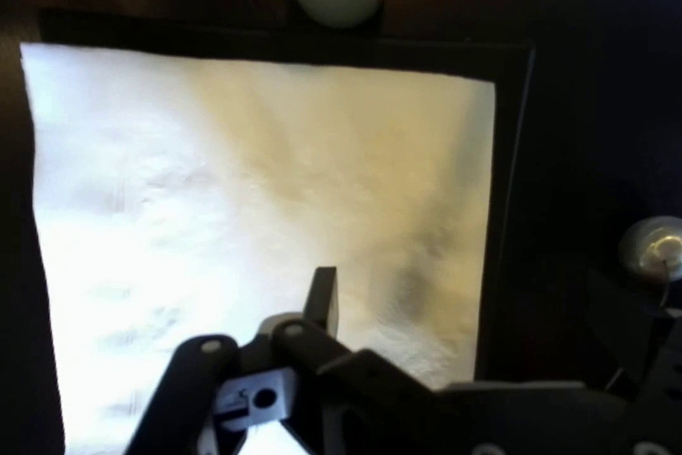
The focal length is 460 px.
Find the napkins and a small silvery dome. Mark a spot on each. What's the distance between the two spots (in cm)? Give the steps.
Napkins: pixel (254, 158), depth ≈ 17.1 cm
Small silvery dome: pixel (662, 249), depth ≈ 25.2 cm
Difference in the image plane ≈ 20.4 cm
Depth difference = 25.2 − 17.1 = 8.1 cm
Distance = √(difference in the image plane² + depth difference²) = √(20.4² + 8.1²) = 21.9 cm
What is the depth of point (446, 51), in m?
0.210
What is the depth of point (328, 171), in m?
0.173
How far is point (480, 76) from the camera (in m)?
0.212
